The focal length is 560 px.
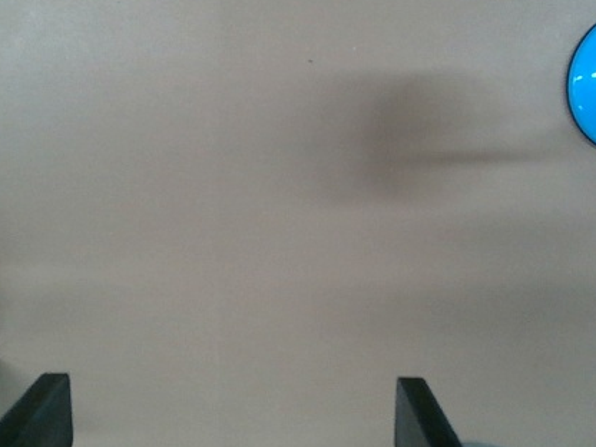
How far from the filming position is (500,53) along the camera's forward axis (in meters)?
0.51

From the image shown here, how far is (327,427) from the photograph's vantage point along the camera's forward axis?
0.59 m

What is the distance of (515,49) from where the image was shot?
1.679 ft

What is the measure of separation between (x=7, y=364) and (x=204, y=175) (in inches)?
11.18

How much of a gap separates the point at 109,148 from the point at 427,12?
32.3cm

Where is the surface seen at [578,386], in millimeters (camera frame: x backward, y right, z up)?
(-589, 287, -166)

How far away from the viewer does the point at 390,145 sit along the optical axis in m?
0.53

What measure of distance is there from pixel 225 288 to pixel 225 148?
0.14 meters

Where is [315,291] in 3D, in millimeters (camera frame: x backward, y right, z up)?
(-556, 17, -67)

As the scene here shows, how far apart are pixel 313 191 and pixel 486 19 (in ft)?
0.74

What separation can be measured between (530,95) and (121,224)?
16.12 inches

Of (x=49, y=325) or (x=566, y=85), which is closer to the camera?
(x=566, y=85)

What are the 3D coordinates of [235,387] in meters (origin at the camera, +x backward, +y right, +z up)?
(-0.576, -0.064, -0.167)

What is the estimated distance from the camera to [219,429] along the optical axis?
0.58 metres

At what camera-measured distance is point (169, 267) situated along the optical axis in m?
0.55

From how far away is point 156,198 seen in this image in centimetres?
52.9

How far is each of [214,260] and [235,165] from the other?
9.6 cm

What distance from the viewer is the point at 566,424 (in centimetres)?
59.9

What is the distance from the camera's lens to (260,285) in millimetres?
553

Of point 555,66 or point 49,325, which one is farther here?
point 49,325
